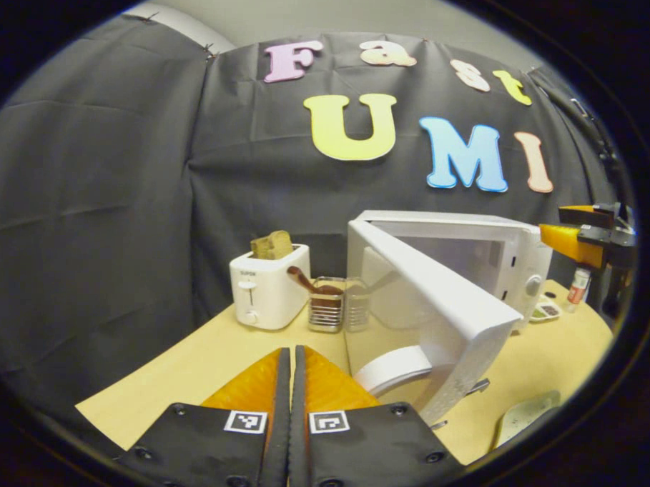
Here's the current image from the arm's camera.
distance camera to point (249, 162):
757 mm.
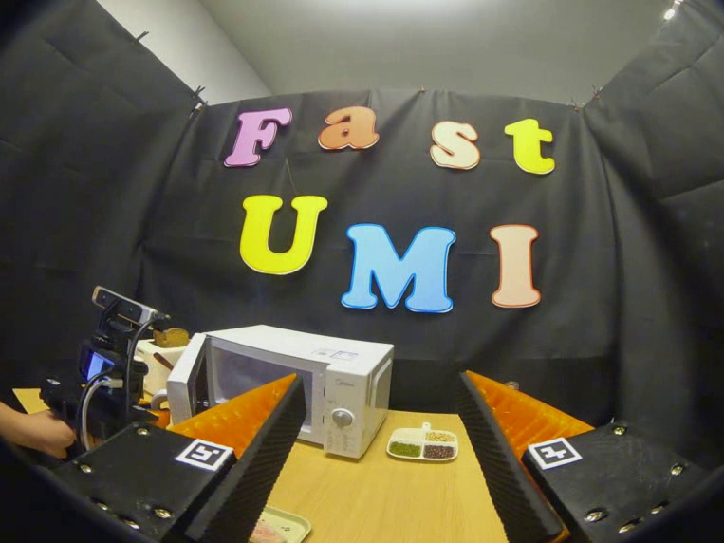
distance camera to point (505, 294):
854 mm.
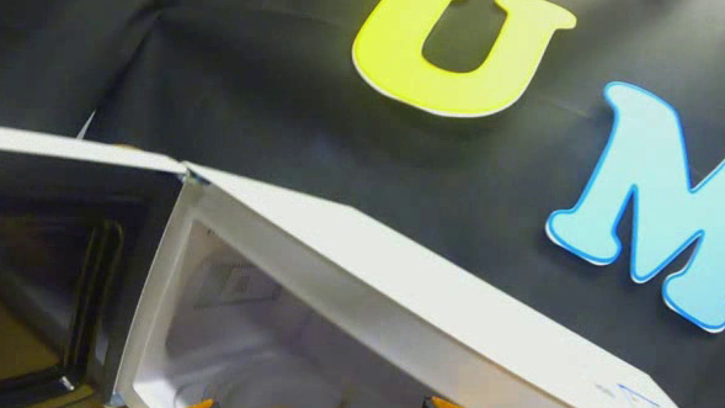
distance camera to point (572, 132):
503 mm.
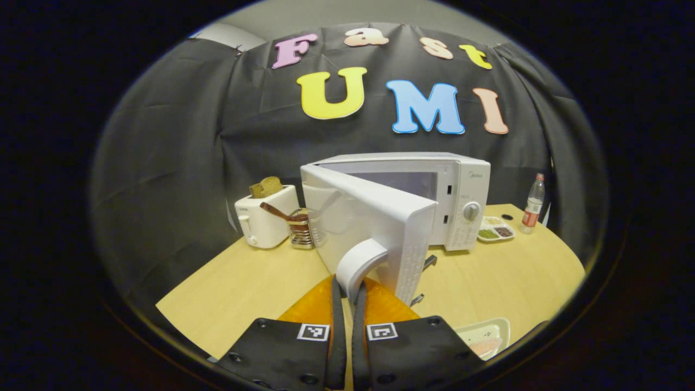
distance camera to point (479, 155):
655 mm.
